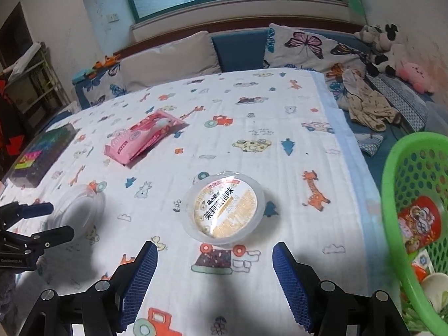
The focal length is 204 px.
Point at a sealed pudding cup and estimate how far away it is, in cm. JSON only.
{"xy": [227, 207], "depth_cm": 17.1}
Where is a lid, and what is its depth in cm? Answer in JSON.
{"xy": [81, 207], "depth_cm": 25.1}
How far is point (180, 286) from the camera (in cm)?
15.7
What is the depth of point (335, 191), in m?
0.182
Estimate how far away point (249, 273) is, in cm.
15.4
